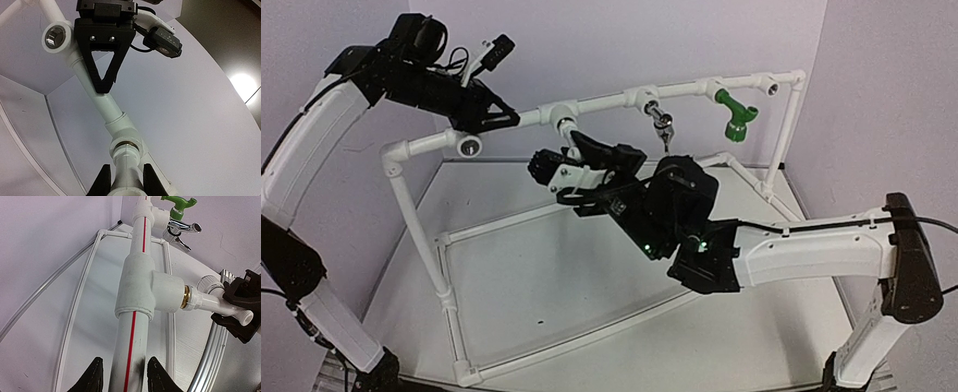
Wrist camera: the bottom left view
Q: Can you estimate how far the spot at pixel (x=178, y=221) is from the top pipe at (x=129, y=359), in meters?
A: 0.233
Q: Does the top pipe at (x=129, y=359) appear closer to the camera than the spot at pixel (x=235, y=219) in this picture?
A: Yep.
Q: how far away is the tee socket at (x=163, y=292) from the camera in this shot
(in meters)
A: 0.118
